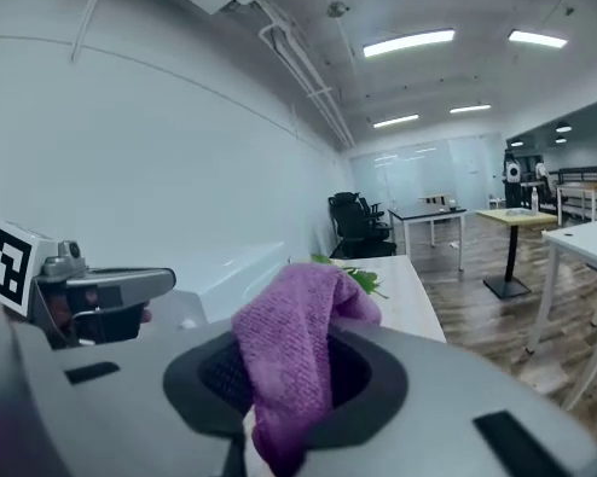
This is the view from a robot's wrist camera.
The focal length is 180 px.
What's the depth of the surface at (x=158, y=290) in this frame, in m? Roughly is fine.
0.15m
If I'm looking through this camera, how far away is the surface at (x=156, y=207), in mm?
790mm
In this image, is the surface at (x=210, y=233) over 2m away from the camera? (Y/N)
N
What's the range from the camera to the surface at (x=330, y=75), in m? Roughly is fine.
2.93m
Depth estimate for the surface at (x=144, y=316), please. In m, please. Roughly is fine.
0.17m
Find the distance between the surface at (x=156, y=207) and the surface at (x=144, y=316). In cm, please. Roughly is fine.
88cm
